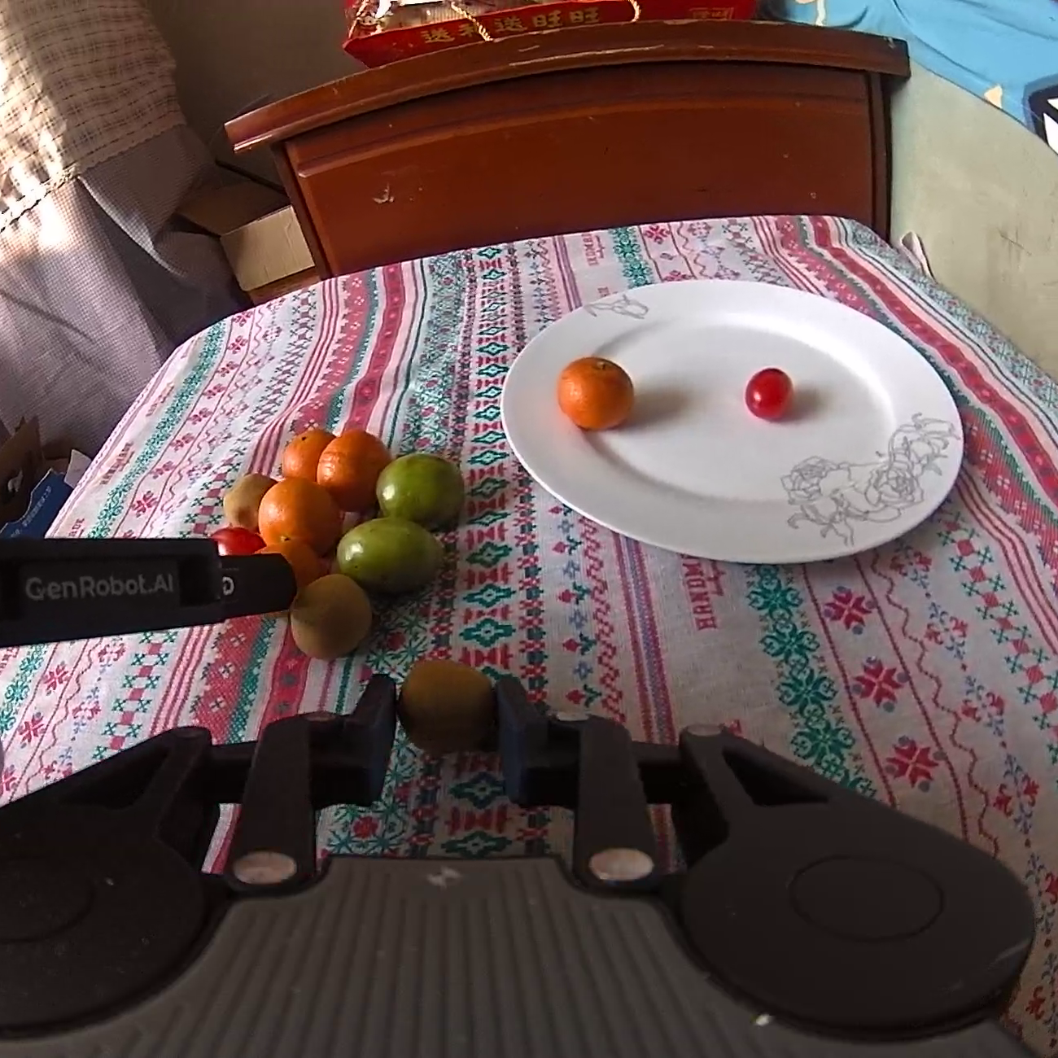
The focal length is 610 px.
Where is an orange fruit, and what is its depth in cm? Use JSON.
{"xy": [596, 395], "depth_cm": 22.3}
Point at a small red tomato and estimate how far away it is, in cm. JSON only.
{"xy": [768, 391], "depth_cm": 21.2}
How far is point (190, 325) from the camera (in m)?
0.572
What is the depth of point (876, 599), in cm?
15.7
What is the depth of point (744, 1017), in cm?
3.4
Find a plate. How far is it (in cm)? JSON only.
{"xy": [863, 456], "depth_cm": 19.2}
